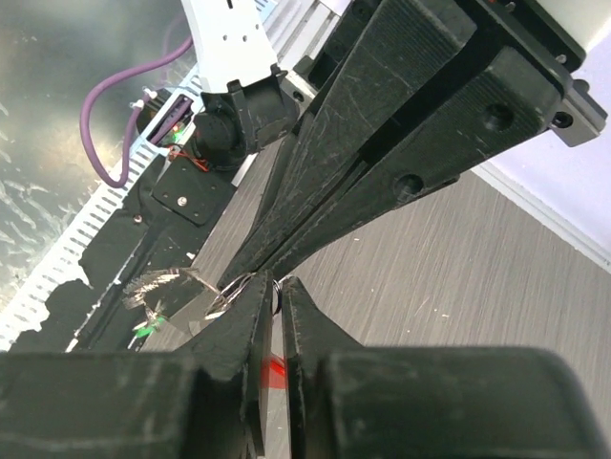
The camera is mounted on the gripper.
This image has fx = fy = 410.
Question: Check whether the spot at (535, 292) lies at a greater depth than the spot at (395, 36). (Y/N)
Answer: Y

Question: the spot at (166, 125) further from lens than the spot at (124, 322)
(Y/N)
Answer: Y

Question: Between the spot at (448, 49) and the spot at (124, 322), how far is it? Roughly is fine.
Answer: about 41 cm

